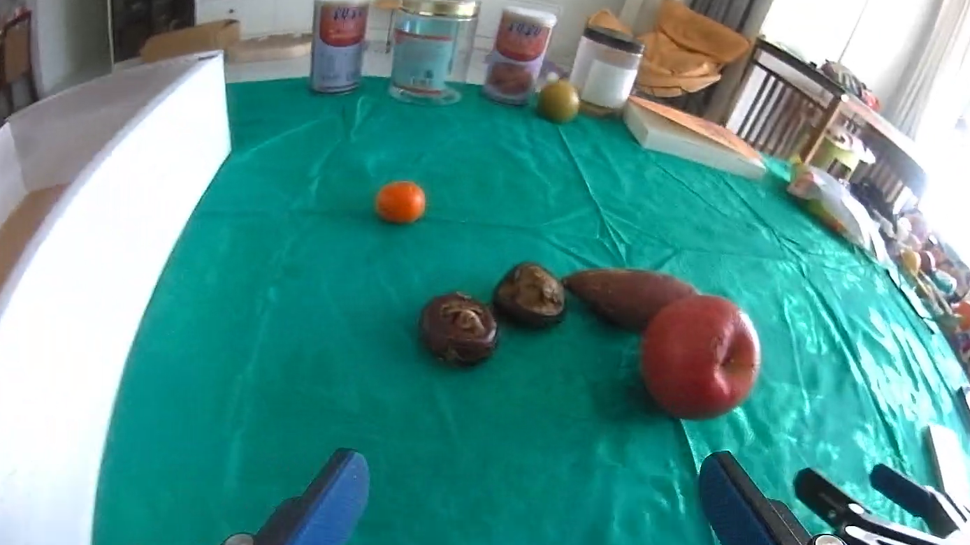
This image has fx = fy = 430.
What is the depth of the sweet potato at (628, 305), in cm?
27.2
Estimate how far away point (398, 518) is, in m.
0.167
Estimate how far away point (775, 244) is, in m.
0.420
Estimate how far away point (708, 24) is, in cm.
177.3
